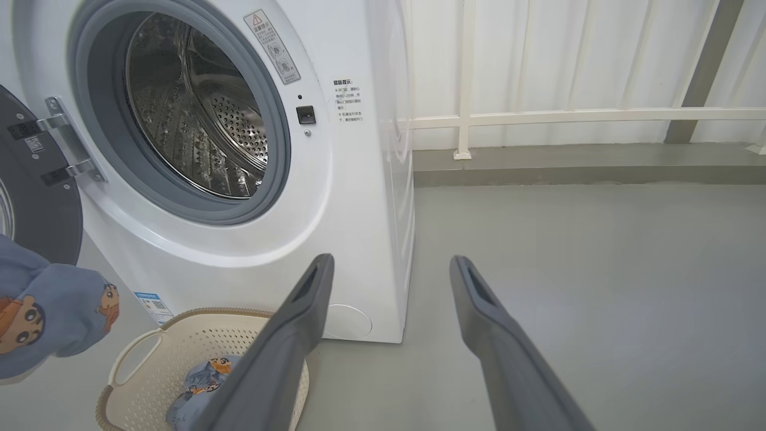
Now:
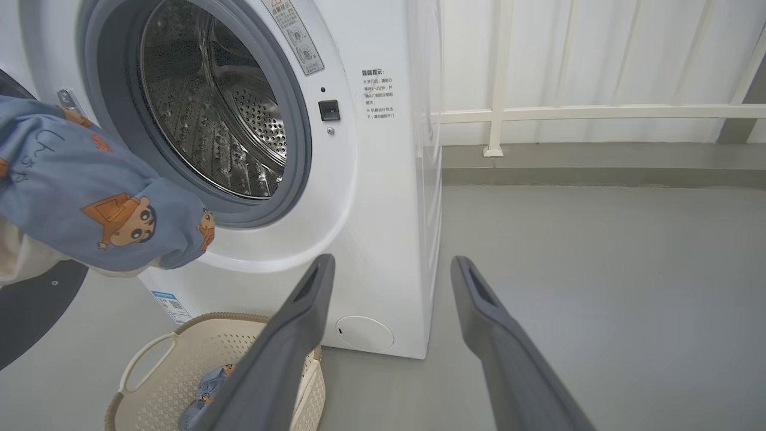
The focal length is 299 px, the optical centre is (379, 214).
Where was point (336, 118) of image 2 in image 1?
[312, 122]
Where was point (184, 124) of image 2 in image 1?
[165, 130]
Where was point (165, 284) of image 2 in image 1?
[148, 285]
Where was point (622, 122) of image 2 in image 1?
[578, 125]
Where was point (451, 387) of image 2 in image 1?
[425, 367]
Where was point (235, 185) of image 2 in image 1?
[215, 188]
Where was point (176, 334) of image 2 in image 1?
[162, 330]
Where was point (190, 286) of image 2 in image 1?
[172, 285]
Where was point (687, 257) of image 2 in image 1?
[635, 244]
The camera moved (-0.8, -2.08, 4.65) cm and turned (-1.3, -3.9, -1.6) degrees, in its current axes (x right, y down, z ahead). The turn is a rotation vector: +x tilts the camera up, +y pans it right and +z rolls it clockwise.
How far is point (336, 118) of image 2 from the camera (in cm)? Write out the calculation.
In image 1: (312, 122)
Lens distortion: small
Without the rotation = (312, 122) rotated by (1.3, 3.9, 1.6) degrees = (335, 114)
Shift in y = 114 - 118 = -4 px, too small to triangulate
Estimated depth ≈ 32.8 cm
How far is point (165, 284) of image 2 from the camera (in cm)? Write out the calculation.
In image 1: (148, 285)
Lens distortion: small
Without the rotation = (148, 285) rotated by (1.3, 3.9, 1.6) degrees = (178, 269)
Shift in y = 269 - 284 = -15 px
Pixels from centre = 269 - 214 = 55 px
Depth = (focal length × move down - pixels from centre × move ahead) / shift = (299 × (-2.08) - 55 × 4.65) / (-15) = (-621.92 - 255.75) / (-15) = -877.67 / (-15) = 58.5 cm
